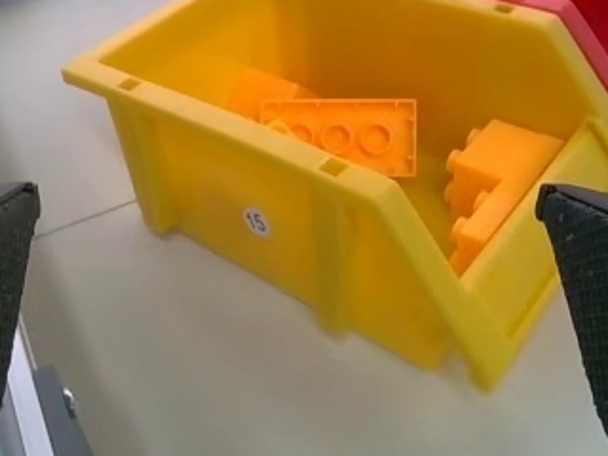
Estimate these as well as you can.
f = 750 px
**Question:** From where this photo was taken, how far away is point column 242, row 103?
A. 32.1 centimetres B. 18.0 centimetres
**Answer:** A

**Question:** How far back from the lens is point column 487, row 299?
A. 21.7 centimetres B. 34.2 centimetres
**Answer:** A

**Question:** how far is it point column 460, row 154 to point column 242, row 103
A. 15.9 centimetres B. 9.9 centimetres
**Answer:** B

